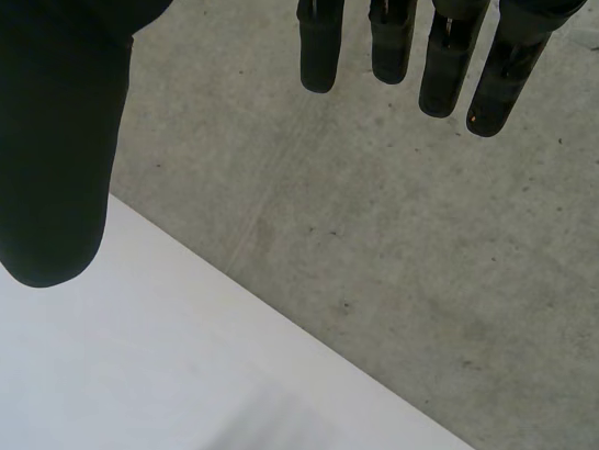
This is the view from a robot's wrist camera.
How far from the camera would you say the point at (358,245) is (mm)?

Approximately 684 millimeters.

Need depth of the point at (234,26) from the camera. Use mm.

Approximately 720 millimeters.

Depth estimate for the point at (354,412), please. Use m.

Approximately 0.581 meters.

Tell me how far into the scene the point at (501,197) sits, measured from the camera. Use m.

Approximately 0.607 meters.

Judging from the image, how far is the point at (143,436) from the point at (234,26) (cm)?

Approximately 61.8 centimeters.

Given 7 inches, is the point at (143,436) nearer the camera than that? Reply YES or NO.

NO.

